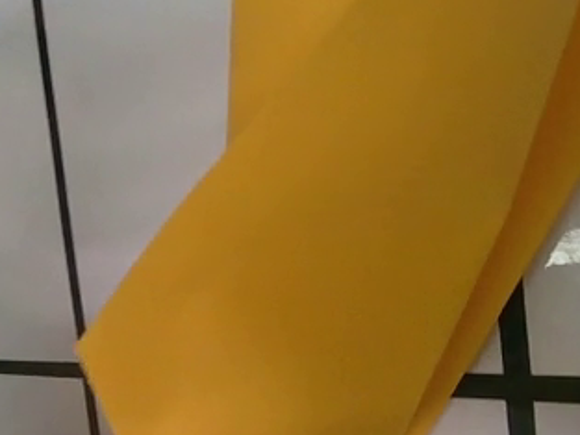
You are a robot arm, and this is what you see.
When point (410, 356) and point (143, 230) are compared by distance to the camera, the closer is point (410, 356).
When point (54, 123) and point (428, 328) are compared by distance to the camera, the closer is point (428, 328).
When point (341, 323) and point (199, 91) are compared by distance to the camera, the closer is point (341, 323).
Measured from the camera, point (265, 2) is 13.2 centimetres away.
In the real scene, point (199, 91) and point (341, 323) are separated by 5.4 centimetres, point to point.
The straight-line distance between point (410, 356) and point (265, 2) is 6.5 centimetres.
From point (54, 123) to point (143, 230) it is 3.7 centimetres.
